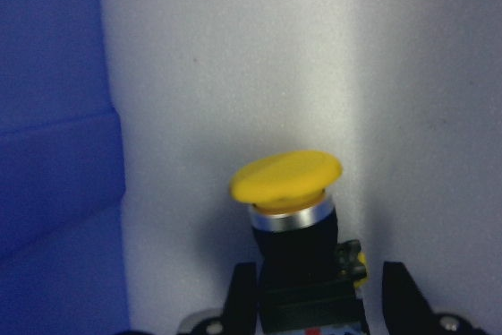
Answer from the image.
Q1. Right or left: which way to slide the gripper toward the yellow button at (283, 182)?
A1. I'd say left.

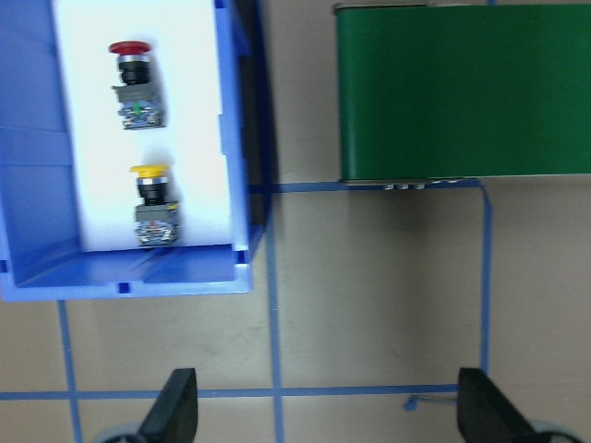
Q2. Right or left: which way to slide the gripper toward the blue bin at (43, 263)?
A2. I'd say left.

